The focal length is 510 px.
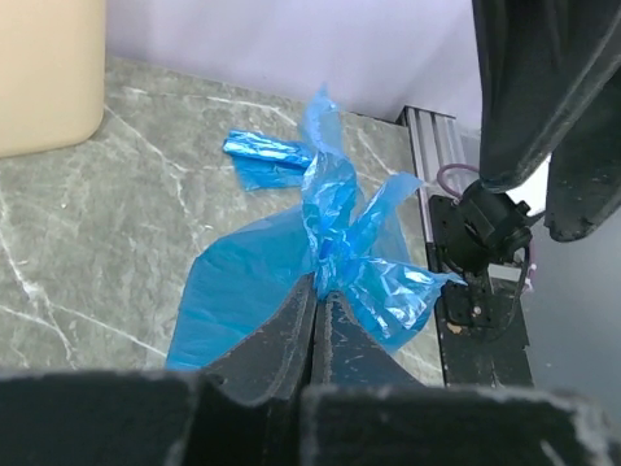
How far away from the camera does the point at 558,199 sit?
0.514 ft

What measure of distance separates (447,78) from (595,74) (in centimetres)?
71.1

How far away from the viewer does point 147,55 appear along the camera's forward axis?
0.757 metres

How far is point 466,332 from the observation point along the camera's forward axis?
0.602m

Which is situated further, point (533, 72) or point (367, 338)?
point (533, 72)

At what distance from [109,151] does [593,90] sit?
58.8 centimetres

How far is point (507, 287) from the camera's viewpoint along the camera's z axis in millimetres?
657

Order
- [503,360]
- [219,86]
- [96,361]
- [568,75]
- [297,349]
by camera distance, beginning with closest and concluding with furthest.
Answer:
[297,349] < [568,75] < [96,361] < [503,360] < [219,86]

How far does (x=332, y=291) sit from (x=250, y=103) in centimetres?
64.6

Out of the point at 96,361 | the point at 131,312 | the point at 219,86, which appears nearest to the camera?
the point at 96,361

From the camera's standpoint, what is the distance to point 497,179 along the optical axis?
0.441ft

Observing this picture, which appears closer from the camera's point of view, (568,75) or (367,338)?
(367,338)

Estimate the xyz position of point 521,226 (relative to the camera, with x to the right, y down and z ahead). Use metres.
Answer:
(0.232, -0.007, 0.543)

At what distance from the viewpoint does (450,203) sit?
717 mm

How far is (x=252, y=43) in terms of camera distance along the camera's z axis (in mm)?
741

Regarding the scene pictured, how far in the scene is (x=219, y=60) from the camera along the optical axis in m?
0.763

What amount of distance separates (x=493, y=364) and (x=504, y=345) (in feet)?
0.110

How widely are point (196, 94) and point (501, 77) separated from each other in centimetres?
62.8

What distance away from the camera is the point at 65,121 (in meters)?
0.570

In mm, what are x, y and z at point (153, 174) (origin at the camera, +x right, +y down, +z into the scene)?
(-187, -70, 618)

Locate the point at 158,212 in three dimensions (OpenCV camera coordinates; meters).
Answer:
(-0.172, -0.024, 0.589)

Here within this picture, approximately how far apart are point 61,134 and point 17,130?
0.045 m

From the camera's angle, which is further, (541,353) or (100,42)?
(541,353)
